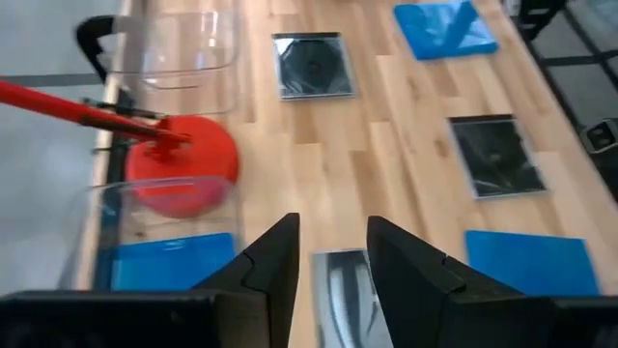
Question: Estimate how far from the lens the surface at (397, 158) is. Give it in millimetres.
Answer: 488 mm.

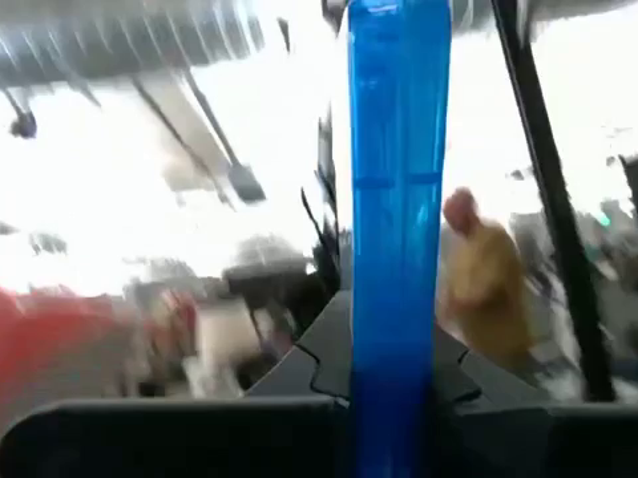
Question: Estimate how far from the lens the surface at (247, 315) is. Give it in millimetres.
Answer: 2061 mm.

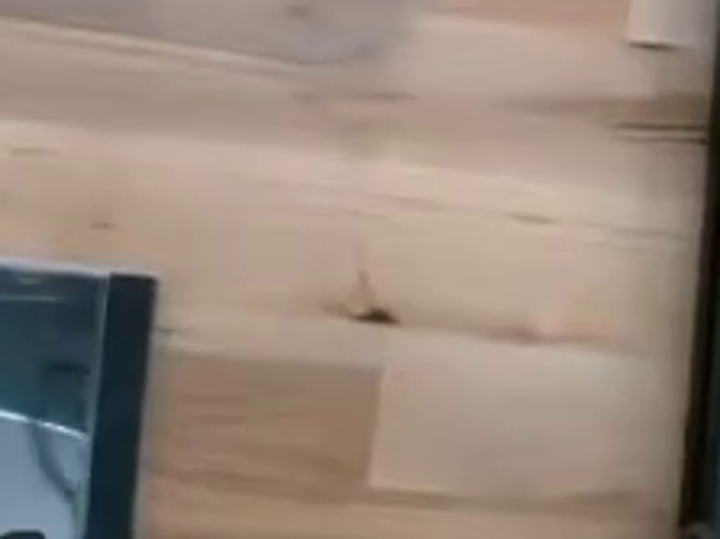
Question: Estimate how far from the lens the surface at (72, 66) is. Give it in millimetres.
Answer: 293 mm.

